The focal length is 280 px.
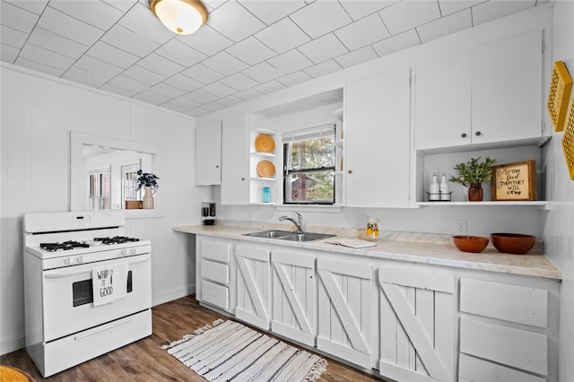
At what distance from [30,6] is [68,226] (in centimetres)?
181

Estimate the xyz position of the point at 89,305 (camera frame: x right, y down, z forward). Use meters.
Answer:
(-1.59, 0.92, 2.24)

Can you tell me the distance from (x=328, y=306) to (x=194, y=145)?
286 centimetres

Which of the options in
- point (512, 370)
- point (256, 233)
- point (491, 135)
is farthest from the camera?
point (256, 233)

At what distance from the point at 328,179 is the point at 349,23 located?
1.60 m

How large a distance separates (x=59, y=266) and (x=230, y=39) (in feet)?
7.02

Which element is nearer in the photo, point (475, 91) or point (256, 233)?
point (475, 91)

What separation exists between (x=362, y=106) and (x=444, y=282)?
1.51 m

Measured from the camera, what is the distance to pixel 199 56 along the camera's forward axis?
230 cm

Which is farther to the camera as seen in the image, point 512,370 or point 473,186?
point 473,186

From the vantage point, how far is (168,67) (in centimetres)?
250

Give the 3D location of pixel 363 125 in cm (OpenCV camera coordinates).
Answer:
(66, -57, 241)

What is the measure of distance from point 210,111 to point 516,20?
124 inches

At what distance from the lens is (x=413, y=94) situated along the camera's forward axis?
2154mm

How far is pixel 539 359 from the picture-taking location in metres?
1.44

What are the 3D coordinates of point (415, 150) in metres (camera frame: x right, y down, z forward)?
(1.00, -0.32, 2.16)

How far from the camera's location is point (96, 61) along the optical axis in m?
2.38

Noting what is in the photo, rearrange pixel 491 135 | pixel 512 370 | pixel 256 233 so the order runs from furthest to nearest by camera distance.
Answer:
pixel 256 233
pixel 491 135
pixel 512 370

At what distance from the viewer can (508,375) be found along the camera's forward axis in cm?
153

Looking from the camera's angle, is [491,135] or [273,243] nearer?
[491,135]

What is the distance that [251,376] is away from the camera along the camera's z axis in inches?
79.2

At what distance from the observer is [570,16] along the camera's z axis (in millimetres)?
1228

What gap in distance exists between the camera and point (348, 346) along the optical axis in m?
2.10
